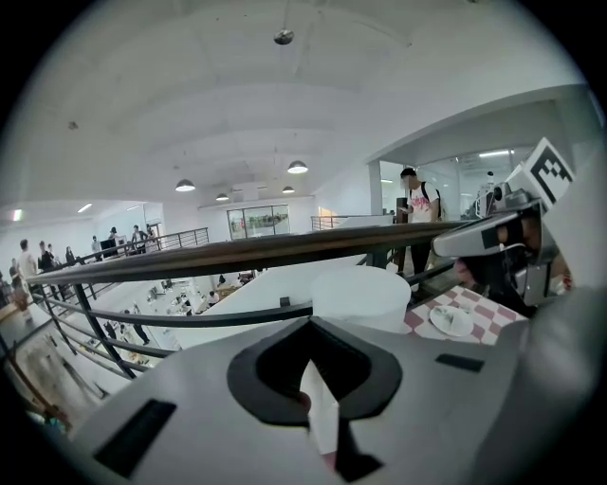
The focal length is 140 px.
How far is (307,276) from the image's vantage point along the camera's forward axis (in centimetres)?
205.0

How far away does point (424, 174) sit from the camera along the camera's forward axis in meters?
2.979

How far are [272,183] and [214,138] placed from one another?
118.88 inches

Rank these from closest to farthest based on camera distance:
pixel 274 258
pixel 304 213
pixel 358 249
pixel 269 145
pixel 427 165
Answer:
pixel 274 258 < pixel 358 249 < pixel 427 165 < pixel 269 145 < pixel 304 213

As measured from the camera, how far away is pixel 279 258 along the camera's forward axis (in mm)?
348

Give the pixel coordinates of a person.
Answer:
(417, 204)

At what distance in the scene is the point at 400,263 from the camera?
87.33 inches

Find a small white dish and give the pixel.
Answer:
(451,320)

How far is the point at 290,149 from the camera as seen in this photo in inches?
159.86

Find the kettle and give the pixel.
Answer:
(359, 296)

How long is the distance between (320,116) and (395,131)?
1.956 m

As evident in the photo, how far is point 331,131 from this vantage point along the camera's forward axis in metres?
3.296

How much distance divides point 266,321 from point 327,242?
29.6 centimetres

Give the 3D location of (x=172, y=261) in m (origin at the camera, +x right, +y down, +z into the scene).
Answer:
(-0.343, 0.044, 0.289)

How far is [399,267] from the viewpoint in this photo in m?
2.239

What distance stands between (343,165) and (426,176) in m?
2.298

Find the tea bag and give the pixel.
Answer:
(321, 409)

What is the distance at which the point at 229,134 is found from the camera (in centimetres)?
293.6

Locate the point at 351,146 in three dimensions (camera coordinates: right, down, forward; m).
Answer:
(1.078, -2.327, 2.895)

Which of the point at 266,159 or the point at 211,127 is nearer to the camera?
the point at 211,127

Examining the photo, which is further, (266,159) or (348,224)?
(266,159)
